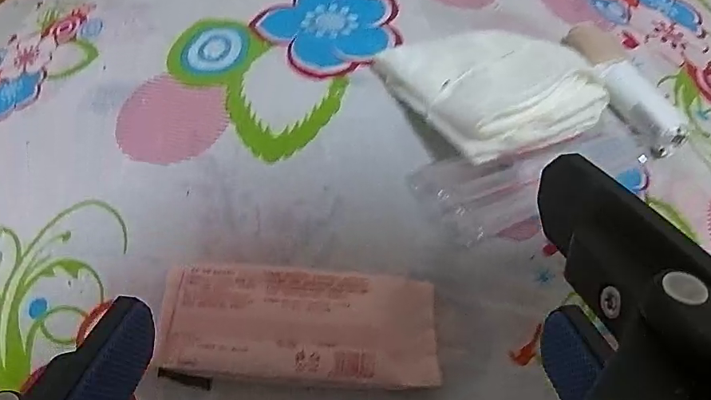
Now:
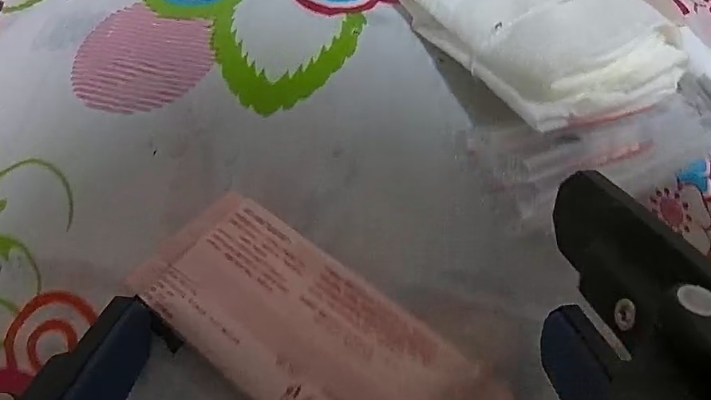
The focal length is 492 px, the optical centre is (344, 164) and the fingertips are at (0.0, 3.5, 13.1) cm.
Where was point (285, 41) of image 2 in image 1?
[284, 102]
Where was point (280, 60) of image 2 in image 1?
[281, 118]
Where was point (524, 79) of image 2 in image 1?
[463, 124]
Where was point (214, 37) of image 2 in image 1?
[227, 102]
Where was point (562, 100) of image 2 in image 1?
[493, 139]
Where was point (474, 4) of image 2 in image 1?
[429, 66]
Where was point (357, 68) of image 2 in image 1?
[341, 122]
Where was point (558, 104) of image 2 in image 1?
[491, 142]
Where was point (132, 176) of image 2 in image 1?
[172, 212]
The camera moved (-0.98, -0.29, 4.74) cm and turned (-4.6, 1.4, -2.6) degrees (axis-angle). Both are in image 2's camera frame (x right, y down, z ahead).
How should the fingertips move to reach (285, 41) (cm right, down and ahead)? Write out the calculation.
In image 1: (284, 102)
Lens distortion: too large to triangulate
Estimated depth ≈ 17.6 cm
Right of the camera = (x − centre x) × depth / focal length = (285 − 344) × 17.6 / 492 = -2.1 cm
Down from the camera = (y − centre y) × depth / focal length = (41 − 164) × 17.6 / 492 = -4.4 cm
Offset = (right, down, depth) − fingertips = (-2.1, -4.4, 17.6) − (0.0, 3.5, 13.1) = (-2.1, -7.9, 4.5) cm
Would the fingertips close on that exact spot? no
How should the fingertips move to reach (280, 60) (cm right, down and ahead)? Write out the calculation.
In image 1: (281, 118)
Lens distortion: too large to triangulate
Estimated depth ≈ 17.0 cm
Right of the camera = (x − centre x) × depth / focal length = (280 − 344) × 17.0 / 492 = -2.2 cm
Down from the camera = (y − centre y) × depth / focal length = (60 − 164) × 17.0 / 492 = -3.6 cm
Offset = (right, down, depth) − fingertips = (-2.2, -3.6, 17.0) − (0.0, 3.5, 13.1) = (-2.2, -7.1, 3.9) cm
Would the fingertips close on that exact spot? no
